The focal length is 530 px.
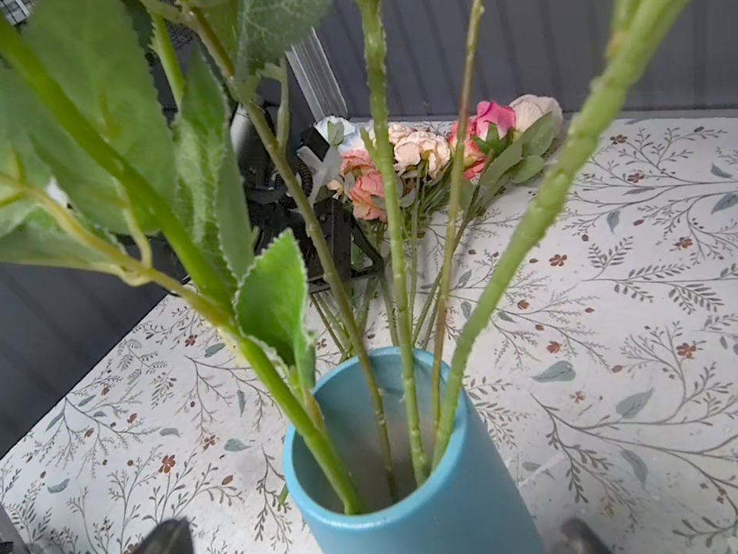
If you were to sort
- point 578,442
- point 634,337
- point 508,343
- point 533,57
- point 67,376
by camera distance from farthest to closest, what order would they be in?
point 67,376
point 533,57
point 508,343
point 634,337
point 578,442

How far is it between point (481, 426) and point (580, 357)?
0.884 ft

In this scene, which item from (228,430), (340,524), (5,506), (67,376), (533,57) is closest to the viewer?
(340,524)

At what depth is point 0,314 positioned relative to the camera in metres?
0.677

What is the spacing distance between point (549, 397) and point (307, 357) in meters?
0.326

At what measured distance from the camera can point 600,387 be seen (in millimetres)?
410

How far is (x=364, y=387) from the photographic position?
224 millimetres

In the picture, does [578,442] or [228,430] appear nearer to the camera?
[578,442]

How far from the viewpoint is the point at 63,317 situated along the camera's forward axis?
0.731 m

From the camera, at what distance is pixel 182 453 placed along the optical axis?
0.534m

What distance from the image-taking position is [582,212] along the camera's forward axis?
1.800ft

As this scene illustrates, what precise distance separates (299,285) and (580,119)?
0.069 meters

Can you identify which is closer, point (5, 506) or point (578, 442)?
point (578, 442)

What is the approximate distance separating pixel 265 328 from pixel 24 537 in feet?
1.854

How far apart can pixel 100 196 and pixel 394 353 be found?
13.2cm

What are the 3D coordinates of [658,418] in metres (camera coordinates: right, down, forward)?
(0.204, 0.092, 0.377)

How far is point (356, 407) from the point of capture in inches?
8.90

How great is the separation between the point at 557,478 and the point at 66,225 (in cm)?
36.2

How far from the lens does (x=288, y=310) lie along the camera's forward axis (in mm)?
126

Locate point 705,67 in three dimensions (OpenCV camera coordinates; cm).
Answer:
(38.2, -22.4, 58.6)

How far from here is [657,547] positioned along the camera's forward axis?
326mm

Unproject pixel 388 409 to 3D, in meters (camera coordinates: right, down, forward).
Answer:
(0.008, 0.052, 0.229)

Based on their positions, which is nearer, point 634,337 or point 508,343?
point 634,337
